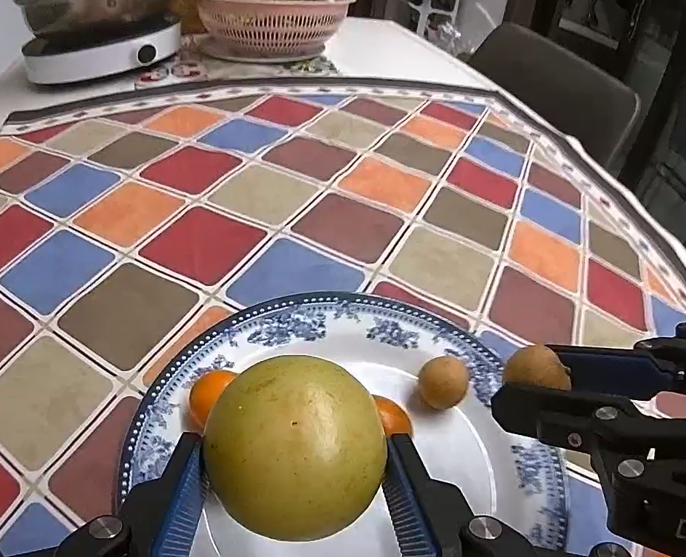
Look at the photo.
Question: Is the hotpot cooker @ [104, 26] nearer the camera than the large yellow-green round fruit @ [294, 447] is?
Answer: no

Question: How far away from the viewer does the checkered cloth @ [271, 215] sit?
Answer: 33cm

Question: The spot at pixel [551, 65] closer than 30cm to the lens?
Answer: no

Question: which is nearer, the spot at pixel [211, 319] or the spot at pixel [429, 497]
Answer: the spot at pixel [429, 497]

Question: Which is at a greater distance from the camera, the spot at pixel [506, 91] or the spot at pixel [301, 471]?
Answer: the spot at pixel [506, 91]

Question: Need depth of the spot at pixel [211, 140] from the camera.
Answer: 41cm

